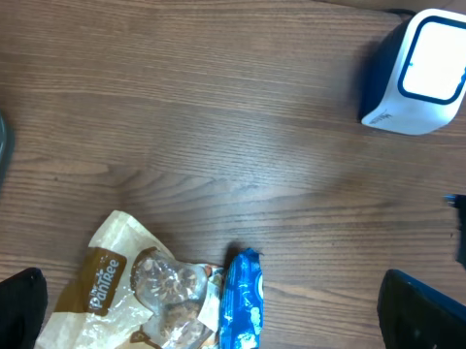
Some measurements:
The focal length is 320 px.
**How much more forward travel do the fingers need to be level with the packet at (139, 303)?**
It's 179 millimeters.

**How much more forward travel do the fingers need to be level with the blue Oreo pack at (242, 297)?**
It's 184 millimeters.

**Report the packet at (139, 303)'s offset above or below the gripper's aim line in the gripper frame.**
The gripper should go 210 millimeters down.

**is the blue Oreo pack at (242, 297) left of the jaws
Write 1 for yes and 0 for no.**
0

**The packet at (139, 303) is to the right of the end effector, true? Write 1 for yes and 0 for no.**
0

